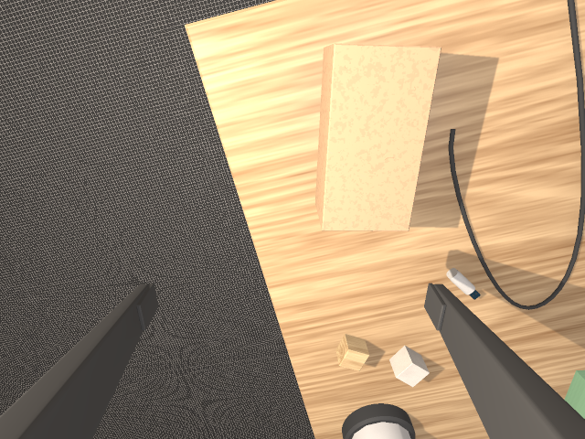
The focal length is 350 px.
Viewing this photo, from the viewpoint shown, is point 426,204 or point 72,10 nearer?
point 426,204

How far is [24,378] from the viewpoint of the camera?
1228 millimetres

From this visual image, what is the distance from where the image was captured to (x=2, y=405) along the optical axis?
4.198ft

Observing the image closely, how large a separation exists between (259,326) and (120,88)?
31.94 inches

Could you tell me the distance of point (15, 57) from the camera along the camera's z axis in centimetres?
81.6

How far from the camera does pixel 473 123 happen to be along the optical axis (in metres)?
0.296

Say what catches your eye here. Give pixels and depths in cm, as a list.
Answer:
- block (352,352): 36.5 cm
- box (372,133): 23.7 cm
- plug (462,283): 34.7 cm

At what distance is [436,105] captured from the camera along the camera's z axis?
289mm

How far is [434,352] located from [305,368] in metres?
0.150

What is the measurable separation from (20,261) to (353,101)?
119.1 cm

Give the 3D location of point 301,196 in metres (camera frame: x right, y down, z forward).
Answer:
(0.008, -0.021, 0.318)

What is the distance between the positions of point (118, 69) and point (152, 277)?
59.1cm

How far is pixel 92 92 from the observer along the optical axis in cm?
85.3

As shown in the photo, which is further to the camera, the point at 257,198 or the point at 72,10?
the point at 72,10

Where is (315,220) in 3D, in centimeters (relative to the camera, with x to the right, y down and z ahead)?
(2.2, 0.1, 32.9)

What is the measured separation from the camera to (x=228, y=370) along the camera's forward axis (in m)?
1.242

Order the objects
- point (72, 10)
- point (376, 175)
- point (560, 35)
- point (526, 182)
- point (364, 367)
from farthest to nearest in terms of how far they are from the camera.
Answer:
1. point (72, 10)
2. point (364, 367)
3. point (526, 182)
4. point (560, 35)
5. point (376, 175)

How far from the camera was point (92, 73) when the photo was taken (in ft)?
2.742
